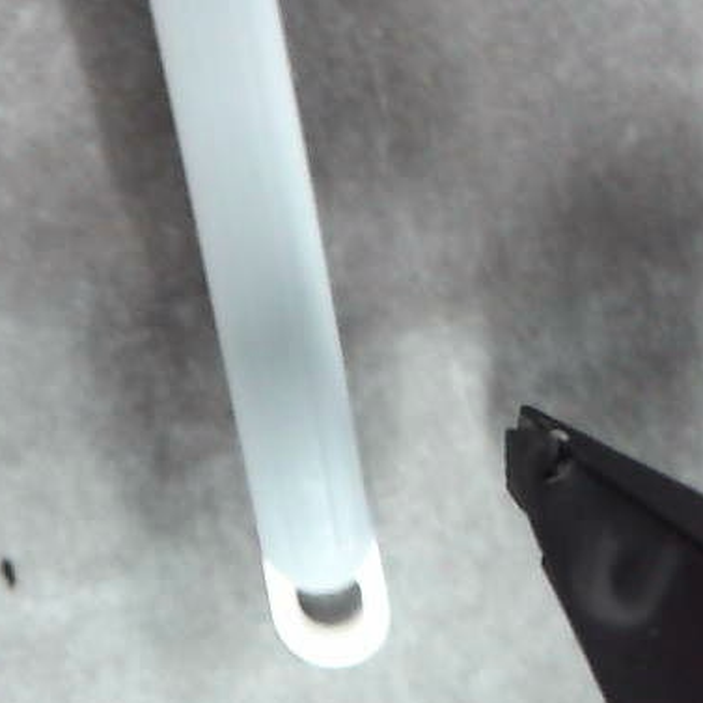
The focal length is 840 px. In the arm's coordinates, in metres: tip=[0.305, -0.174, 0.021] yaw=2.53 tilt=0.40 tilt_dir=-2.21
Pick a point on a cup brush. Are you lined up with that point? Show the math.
Cup brush: pixel (252, 269)
Going straight down, the gripper lands at: (228, 439)
Error right in the picture ≈ 0.005 m
Error up in the picture ≈ 0.026 m
Picture right, in the arm's axes = (cos(yaw), sin(yaw)) = (cos(2.53), sin(2.53)) = (-0.819, 0.574)
Picture up, in the arm's axes = (-sin(yaw), cos(yaw)) = (-0.574, -0.819)
Move = error right · picture right + error up · picture up = 0.005 · (-0.819, 0.574) + 0.026 · (-0.574, -0.819) = (-0.019, -0.018) m
New position = tip + move = (0.305, -0.174) + (-0.019, -0.018) = (0.286, -0.192) m
Length of the move = √((-0.019)² + (-0.018)²) = 0.026 m
Lined up (within 0.02 m)? 0.026 ≥ 0.02, so no
